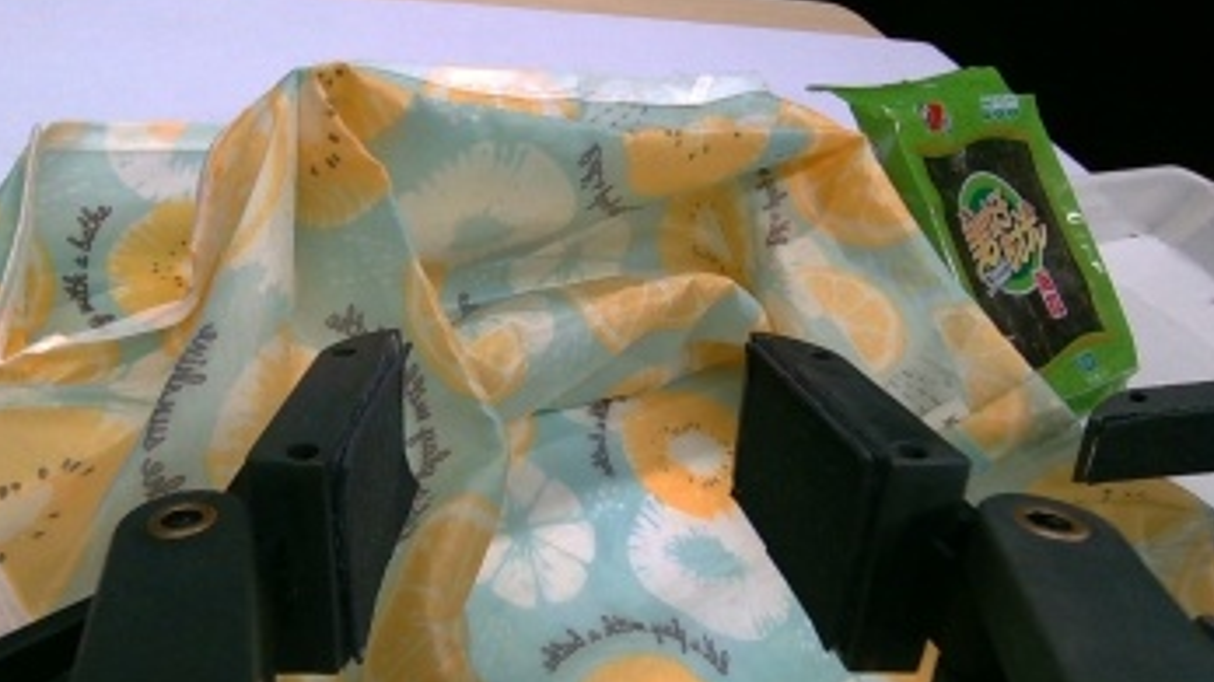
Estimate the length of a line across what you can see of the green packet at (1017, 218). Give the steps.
Real size ≈ 13.3 cm
Edge pixels: (918, 82), (1130, 374)
Apparent size = √((1130 − 918)² + (374 − 82)²) = 361 px
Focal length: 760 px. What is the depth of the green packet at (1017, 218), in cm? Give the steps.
Depth = focal length × real size ÷ apparent size = 760 × 13.3 ÷ 361 = 28.0 cm
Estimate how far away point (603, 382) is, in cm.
21.4
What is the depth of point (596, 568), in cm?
19.7
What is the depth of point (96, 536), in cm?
11.0
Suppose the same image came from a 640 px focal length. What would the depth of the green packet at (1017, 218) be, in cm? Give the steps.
Depth = focal length × real size ÷ apparent size = 640 × 13.3 ÷ 361 = 23.6 cm
